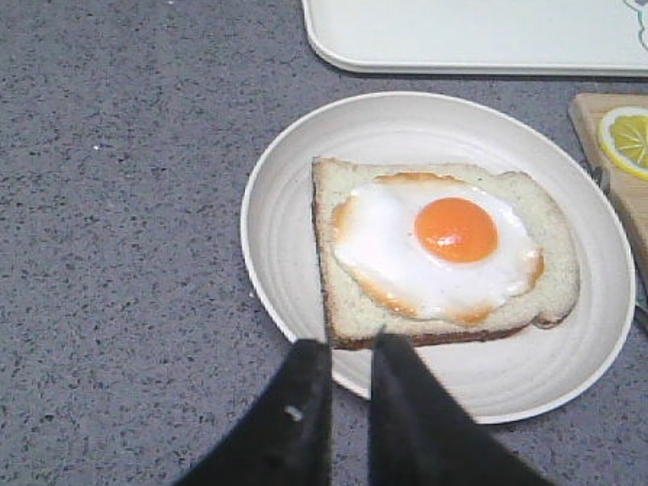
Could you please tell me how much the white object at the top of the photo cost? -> Can't tell from the photo.
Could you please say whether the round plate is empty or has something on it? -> It has something on it.
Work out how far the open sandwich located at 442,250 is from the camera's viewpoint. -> 13.5 inches
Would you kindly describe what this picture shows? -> A slice of bread topped with a fried egg sits on a round white plate on a speckled grey surface, with a white flat object above, part of a lemon slice on a wooden board at the right, and dark gripper fingers at the bottom.
